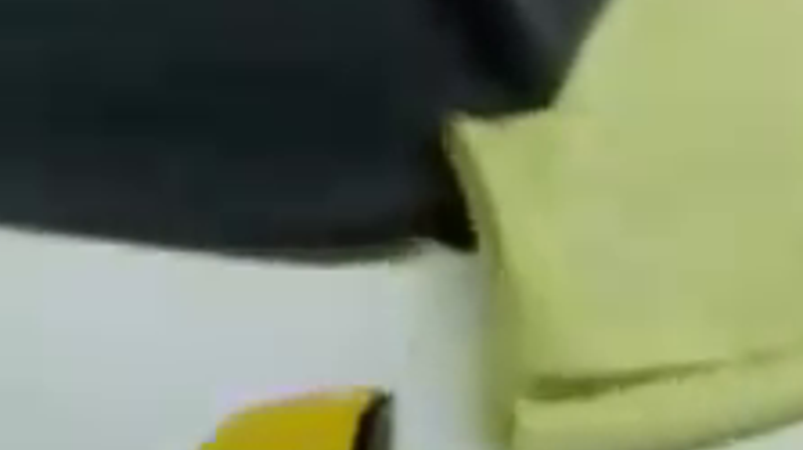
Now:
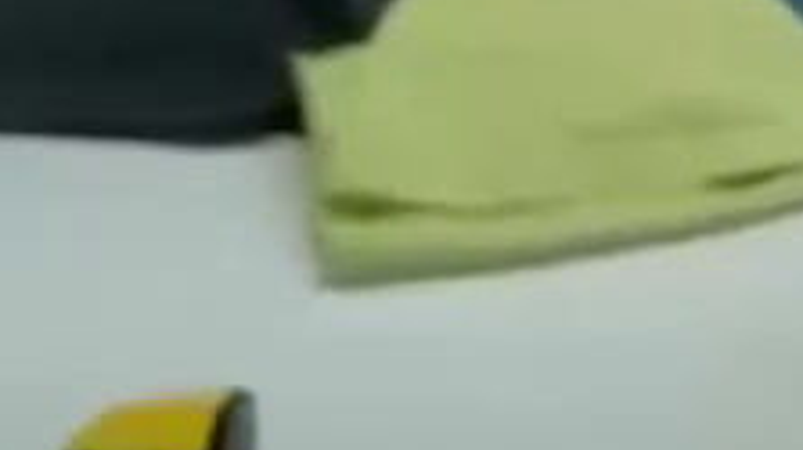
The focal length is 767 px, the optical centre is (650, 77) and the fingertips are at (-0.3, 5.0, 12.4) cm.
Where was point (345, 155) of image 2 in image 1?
[536, 278]
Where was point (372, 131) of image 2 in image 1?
[568, 238]
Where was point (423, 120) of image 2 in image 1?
[631, 220]
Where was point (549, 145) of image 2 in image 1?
[784, 258]
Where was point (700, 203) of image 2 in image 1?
out of view
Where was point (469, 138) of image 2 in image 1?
[700, 254]
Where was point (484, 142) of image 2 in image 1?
[717, 259]
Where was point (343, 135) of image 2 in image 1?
[531, 245]
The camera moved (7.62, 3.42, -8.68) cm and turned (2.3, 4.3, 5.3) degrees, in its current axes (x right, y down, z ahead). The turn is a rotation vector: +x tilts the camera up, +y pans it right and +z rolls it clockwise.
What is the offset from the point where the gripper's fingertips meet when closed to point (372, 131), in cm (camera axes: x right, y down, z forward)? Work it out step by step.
Match in image 1: (568, 238)
Lens distortion: too large to triangulate
Depth ≈ 27.3 cm
Right of the camera ≈ -10.4 cm
Down from the camera ≈ 2.0 cm
From the fingertips = (right, down, depth) − fingertips = (-10.4, 2.0, 27.3) − (-0.3, 5.0, 12.4) = (-10.1, -3.0, 14.9) cm
Between the fingers? no
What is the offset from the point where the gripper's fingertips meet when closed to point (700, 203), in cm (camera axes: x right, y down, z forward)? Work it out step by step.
Match in image 1: out of view, so can't triangulate
Depth ≈ 34.6 cm
Right of the camera = (x − centre x) × depth / focal length = (700 − 650) × 34.6 / 767 = 2.3 cm
Down from the camera = (y − centre y) × depth / focal length = (203 − 77) × 34.6 / 767 = 5.7 cm
From the fingertips = (right, down, depth) − fingertips = (2.3, 5.7, 34.6) − (-0.3, 5.0, 12.4) = (2.6, 0.7, 22.2) cm
Between the fingers? no
